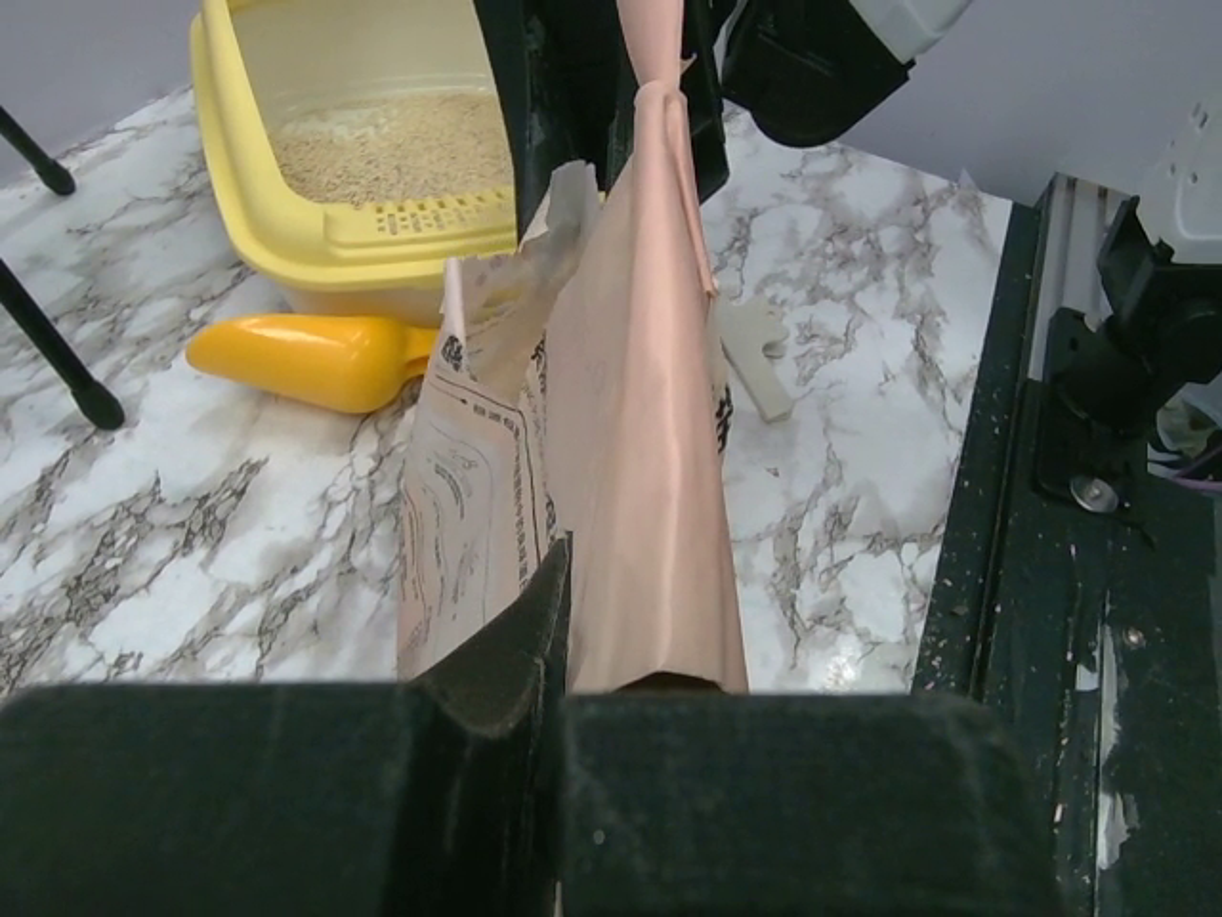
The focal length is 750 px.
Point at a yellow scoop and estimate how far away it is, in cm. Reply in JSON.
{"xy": [340, 363], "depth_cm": 41.5}
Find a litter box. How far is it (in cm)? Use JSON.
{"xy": [273, 62], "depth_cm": 60.0}
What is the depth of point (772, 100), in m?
0.344
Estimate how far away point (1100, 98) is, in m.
0.651
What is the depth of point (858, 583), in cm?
42.4
